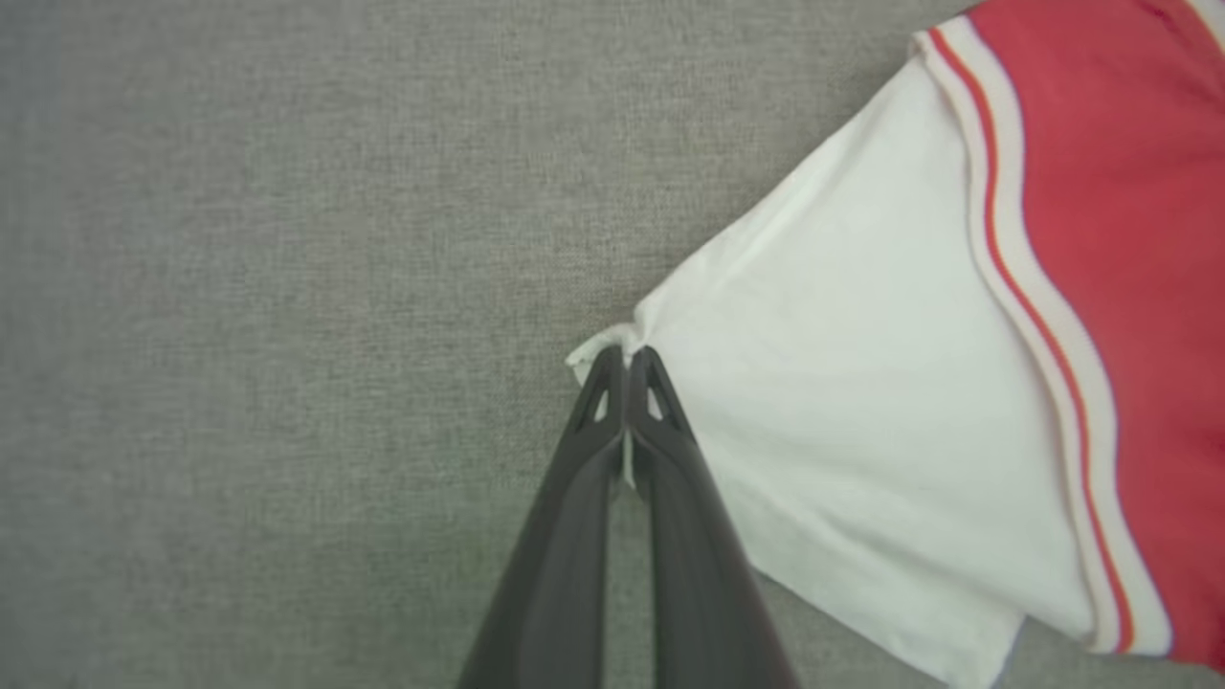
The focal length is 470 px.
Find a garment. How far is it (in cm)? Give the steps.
Pixel: (938, 333)
Edge pixels: (896, 76), (896, 655)
Size in pixels = 655 − 76 = 579 px
True size ≈ 15.6 cm
Depth = focal length × true size ÷ size in pixels = 470 × 15.6 ÷ 579 = 12.7 cm
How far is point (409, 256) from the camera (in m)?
0.121
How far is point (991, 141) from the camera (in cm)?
12.4
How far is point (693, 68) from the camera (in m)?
0.129
